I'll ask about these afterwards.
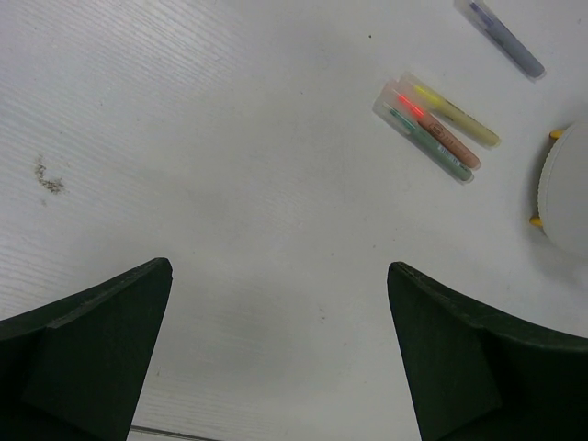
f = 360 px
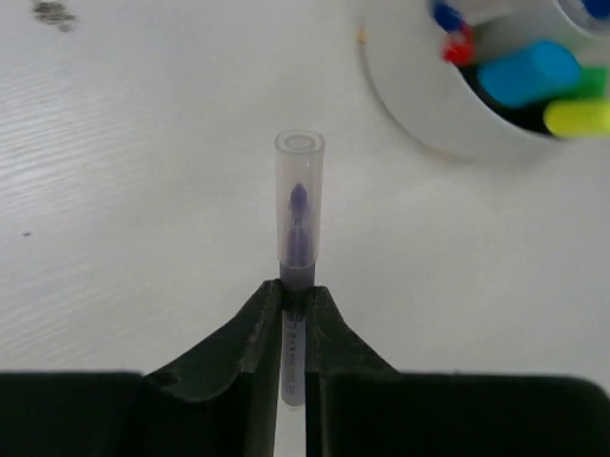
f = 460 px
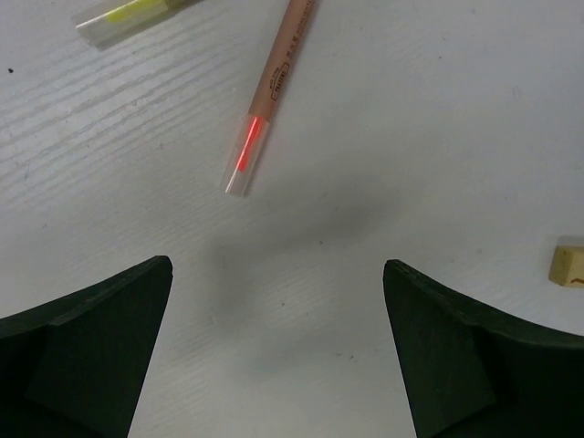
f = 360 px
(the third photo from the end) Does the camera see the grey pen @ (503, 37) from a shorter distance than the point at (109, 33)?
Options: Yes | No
No
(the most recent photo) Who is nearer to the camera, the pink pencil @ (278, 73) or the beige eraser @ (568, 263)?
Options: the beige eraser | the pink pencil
the pink pencil
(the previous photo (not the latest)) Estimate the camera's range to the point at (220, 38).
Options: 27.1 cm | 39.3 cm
27.1 cm
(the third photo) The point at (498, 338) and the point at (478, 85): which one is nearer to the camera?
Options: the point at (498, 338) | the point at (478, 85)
the point at (498, 338)
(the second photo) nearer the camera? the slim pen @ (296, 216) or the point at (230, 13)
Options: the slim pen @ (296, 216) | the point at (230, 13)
the slim pen @ (296, 216)
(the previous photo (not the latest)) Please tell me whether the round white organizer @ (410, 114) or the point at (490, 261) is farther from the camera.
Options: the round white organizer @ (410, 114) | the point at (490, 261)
the point at (490, 261)
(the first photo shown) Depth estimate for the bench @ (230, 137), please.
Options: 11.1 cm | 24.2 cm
24.2 cm
